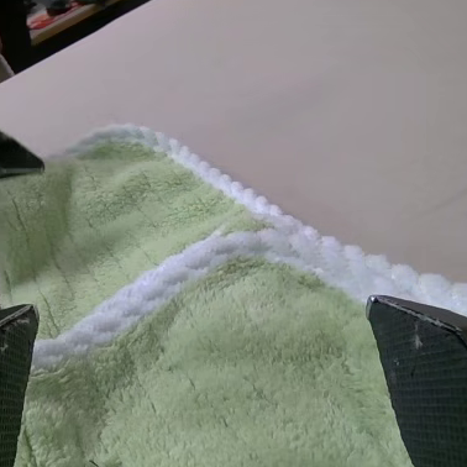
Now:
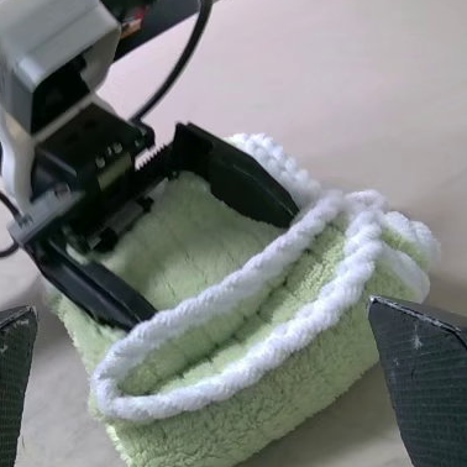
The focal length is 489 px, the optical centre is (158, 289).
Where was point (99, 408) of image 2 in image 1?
out of view
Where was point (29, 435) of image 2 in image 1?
out of view
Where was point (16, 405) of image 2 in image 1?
on the gripper
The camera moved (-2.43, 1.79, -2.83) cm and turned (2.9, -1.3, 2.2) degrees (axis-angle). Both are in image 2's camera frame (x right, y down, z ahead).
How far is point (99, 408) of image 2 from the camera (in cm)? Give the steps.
Match in image 1: out of view, so can't triangulate
Estimated depth ≈ 15.1 cm
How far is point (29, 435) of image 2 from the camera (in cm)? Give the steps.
Match in image 1: out of view, so can't triangulate
Estimated depth ≈ 21.0 cm
